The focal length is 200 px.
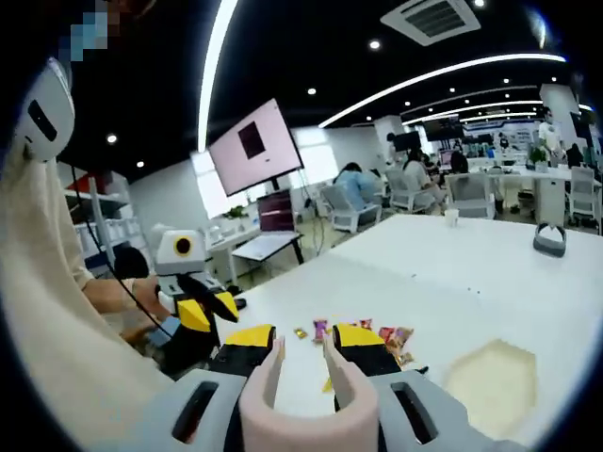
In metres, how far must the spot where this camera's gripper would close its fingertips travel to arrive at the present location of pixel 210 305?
0.16

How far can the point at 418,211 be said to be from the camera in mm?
2184

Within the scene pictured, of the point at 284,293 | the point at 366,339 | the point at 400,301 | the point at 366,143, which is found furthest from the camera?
the point at 366,143

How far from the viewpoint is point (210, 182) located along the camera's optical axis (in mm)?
4203

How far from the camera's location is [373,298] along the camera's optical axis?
531mm

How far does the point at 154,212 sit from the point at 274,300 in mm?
4533

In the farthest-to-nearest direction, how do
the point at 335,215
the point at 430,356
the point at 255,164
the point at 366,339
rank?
the point at 335,215
the point at 255,164
the point at 430,356
the point at 366,339

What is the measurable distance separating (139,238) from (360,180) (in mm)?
3198

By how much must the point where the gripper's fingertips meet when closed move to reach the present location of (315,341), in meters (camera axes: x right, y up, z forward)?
(0.014, -0.205, 0.306)

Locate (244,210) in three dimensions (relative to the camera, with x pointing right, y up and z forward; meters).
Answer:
(-0.915, 0.352, 2.939)

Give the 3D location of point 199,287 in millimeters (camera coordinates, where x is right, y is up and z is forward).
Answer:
(-140, -72, 232)

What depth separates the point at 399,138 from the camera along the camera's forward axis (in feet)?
10.96

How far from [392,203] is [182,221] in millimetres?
4270

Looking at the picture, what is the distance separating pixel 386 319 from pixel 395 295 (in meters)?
0.10

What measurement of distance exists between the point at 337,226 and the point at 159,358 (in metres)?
2.04

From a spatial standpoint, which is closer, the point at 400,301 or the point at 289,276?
the point at 400,301

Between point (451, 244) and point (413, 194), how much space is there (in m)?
1.72

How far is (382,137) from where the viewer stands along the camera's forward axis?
18.572 feet

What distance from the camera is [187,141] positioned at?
11.704ft

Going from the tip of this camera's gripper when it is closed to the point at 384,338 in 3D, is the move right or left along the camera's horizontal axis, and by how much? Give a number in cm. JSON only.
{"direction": "right", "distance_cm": 16.1}

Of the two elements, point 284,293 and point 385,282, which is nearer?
point 385,282

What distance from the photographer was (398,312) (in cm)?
44.3

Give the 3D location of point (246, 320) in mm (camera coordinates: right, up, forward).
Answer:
(-192, -287, 596)

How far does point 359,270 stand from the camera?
2.333 feet

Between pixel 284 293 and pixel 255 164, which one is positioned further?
pixel 255 164

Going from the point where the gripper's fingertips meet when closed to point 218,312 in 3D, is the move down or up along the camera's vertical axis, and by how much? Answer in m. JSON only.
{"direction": "down", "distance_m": 0.041}

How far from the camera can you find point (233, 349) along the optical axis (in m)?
0.07
